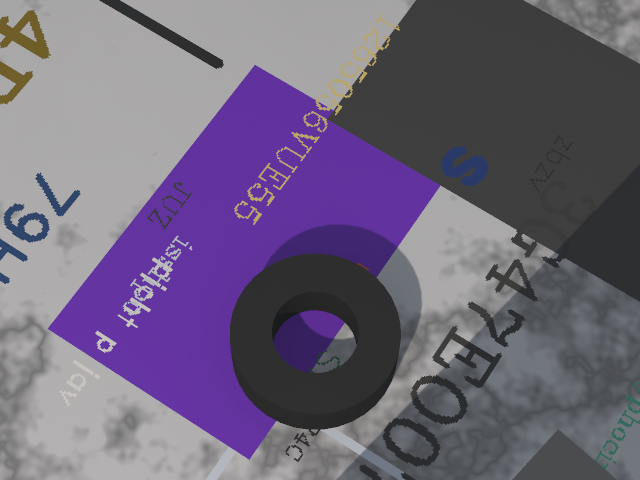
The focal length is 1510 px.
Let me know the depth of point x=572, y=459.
About 0.377 m.
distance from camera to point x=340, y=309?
Around 0.567 m.
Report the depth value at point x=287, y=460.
I'd say 0.552 m.
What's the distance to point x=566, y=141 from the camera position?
Roughly 0.609 m from the viewpoint.
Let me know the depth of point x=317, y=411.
The camera is 0.540 m from point x=317, y=411.
